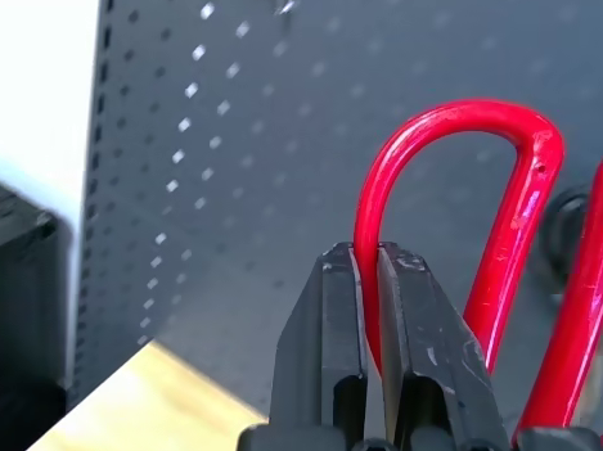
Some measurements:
The range from the camera to the spot at pixel (x=432, y=48) is 23.6 cm.
The range from the camera to the spot at pixel (x=77, y=126) is 57.7 cm.
The range from the camera to the spot at pixel (x=441, y=318) is 9.0 cm.
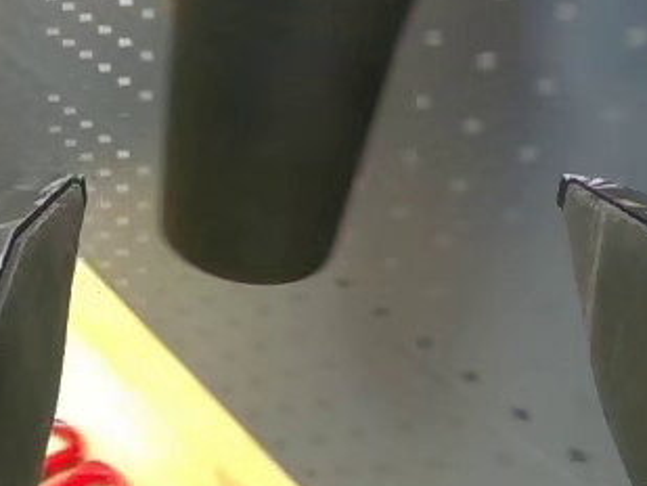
The range from the camera to the black cup at pixel (x=281, y=74) is 22.6 cm.
The range from the camera to the spot at pixel (x=357, y=130) is 24.8 cm.
The range from the camera to the spot at pixel (x=424, y=114) is 31.5 cm.
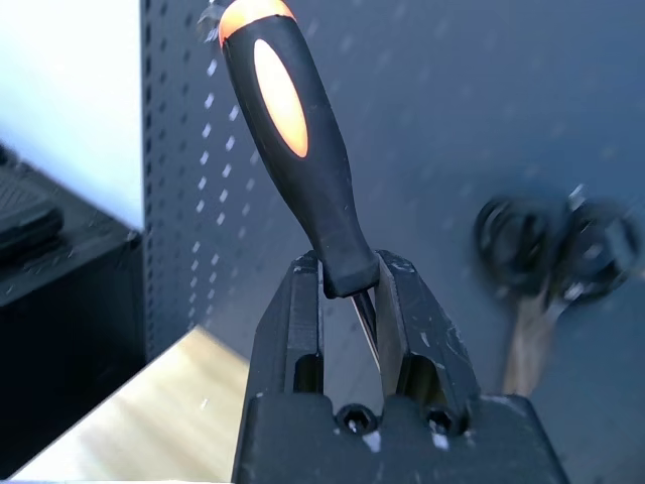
The range from the camera to the screwdriver at pixel (x=292, y=131) is 11.2 cm.
The range from the camera to the spot at pixel (x=606, y=166) is 18.9 cm.
The range from the camera to the spot at pixel (x=333, y=192) is 11.6 cm.
